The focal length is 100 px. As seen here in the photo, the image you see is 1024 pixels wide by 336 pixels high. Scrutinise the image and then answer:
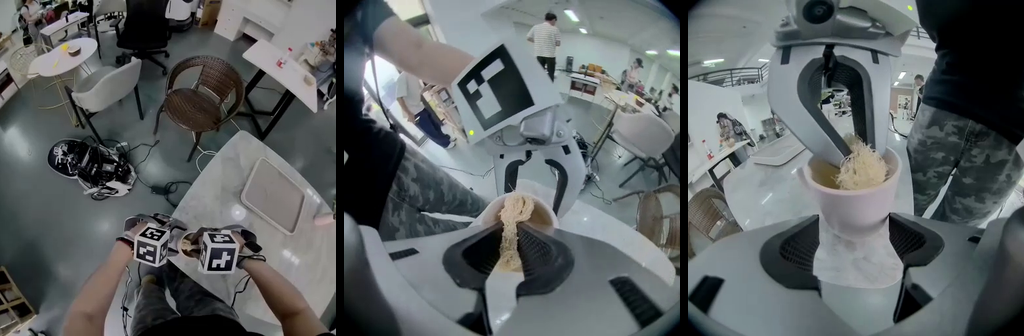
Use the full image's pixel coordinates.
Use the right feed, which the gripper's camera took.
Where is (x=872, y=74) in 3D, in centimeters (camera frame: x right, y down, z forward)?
(1.5, -8.2, 6.7)

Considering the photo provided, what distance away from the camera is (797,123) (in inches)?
2.46

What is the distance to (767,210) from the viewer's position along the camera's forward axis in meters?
0.139

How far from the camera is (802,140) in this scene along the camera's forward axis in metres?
0.068

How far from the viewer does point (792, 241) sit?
0.036 meters

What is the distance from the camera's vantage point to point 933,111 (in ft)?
0.583

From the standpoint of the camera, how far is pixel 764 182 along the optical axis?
0.203 meters

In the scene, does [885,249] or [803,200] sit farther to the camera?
[803,200]

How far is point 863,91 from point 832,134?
4.6 centimetres

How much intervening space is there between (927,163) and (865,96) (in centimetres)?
26.0

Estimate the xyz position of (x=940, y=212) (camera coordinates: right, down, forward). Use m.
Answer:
(0.270, 0.144, 0.247)

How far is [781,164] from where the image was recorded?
0.266 metres

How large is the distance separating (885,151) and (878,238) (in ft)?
0.366

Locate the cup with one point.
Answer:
[852, 200]

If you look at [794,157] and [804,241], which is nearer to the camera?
[804,241]

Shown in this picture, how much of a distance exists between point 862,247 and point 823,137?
0.131 meters

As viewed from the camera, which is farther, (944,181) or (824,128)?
(944,181)

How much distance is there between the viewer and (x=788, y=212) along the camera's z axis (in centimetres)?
14.1
